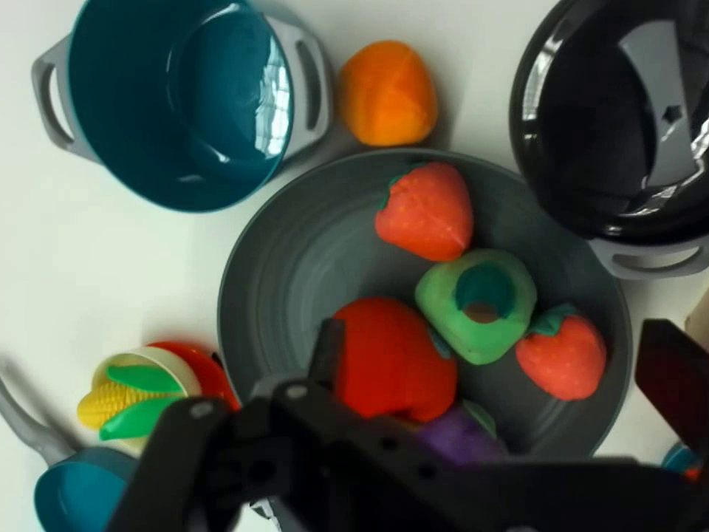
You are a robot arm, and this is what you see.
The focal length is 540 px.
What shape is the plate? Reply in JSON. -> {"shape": "round"}
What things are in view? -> There is a plate with soft toy fruits and vegetables, a teal pot, a black pot with a grey strip across it, an orange toy, a toy corn cob, a small teal pan and parts of a black gripper.
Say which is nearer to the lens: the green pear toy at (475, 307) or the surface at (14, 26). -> The green pear toy at (475, 307)
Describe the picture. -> A black gripper reaches over a plate of soft toy produce on a white surface, with toy cookware and other toy food around it.
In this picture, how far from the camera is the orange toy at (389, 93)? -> Around 0.272 m
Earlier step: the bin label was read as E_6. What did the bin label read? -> The bin label read E_6.
